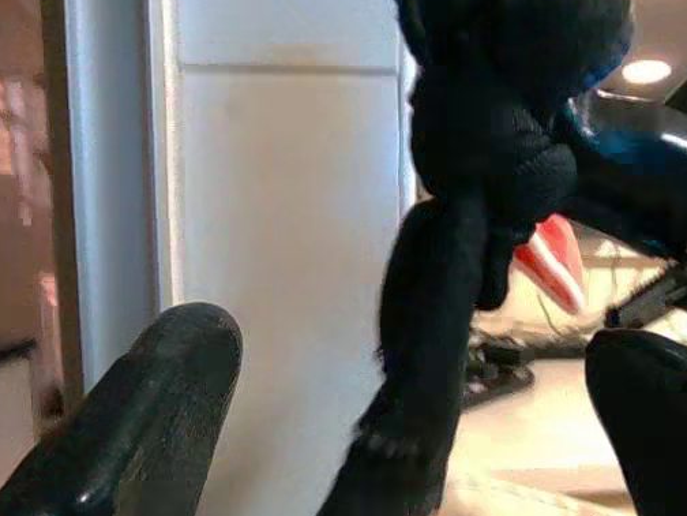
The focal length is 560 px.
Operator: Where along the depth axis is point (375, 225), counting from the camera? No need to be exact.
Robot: 13 in
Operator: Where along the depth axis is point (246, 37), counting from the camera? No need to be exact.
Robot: 13 in
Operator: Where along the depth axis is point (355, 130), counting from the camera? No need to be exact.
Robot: 13 in
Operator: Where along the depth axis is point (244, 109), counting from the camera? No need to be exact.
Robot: 13 in
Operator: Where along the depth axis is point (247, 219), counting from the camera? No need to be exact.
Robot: 13 in
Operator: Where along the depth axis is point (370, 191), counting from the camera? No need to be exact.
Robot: 13 in
